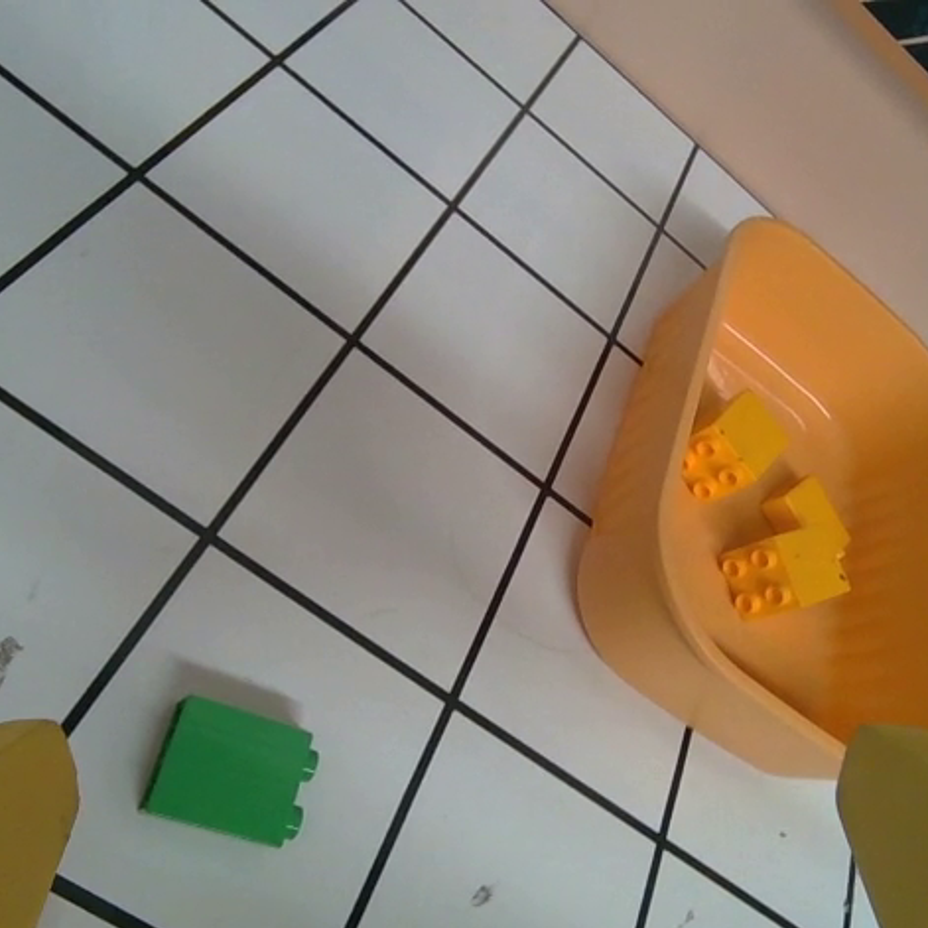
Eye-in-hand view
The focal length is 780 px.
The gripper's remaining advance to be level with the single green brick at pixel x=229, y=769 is 86 mm.
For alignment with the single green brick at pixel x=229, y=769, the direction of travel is left.
